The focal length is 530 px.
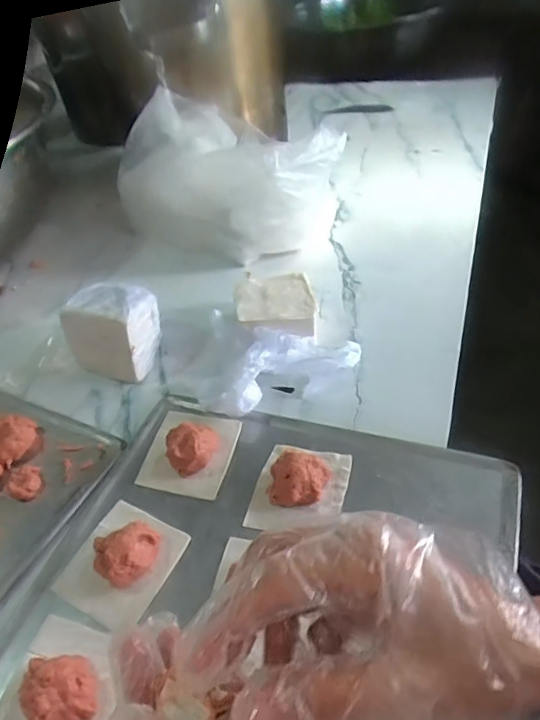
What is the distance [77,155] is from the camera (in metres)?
1.04

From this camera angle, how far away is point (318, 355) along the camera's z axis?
55.3 cm

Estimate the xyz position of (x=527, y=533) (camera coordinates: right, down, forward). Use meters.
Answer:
(0.630, 0.424, 1.293)

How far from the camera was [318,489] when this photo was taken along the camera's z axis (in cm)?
42.3

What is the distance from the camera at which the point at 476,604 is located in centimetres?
19.1

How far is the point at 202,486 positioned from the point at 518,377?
4.371 feet

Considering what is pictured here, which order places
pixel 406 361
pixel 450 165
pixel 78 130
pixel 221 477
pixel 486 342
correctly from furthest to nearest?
pixel 486 342
pixel 78 130
pixel 450 165
pixel 406 361
pixel 221 477

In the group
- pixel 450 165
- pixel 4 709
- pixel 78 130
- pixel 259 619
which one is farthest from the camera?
pixel 78 130

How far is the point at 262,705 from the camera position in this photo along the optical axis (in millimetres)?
181

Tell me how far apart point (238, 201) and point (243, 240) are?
6.1cm

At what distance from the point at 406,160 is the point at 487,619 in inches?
33.25

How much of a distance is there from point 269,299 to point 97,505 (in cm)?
26.4

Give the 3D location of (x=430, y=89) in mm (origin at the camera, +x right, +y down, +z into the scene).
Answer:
(324, -548, 1070)

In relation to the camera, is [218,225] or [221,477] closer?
[221,477]

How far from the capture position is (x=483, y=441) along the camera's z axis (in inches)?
56.86

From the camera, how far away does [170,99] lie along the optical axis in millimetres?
676

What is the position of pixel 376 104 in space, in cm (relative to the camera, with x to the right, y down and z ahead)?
(21.6, -52.1, 107.8)

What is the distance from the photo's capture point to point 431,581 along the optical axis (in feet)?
0.63

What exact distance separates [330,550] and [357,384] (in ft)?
1.10

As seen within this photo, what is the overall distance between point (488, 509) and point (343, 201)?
52.8 cm

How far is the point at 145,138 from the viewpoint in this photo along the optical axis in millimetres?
695

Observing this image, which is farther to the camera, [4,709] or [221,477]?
[221,477]
